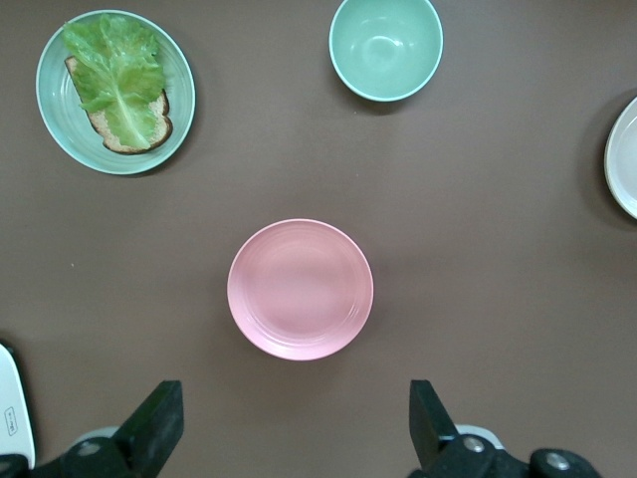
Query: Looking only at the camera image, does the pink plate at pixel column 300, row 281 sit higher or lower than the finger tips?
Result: higher
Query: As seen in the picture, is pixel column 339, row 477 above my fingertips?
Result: no
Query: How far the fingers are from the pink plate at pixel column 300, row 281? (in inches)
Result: 14.9
